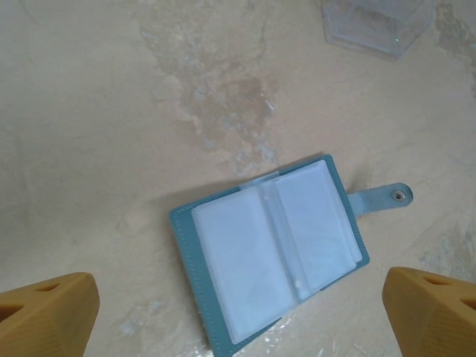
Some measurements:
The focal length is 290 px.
The separation between the fingertips and the card holder located at [271, 249] measures 126 millimetres.
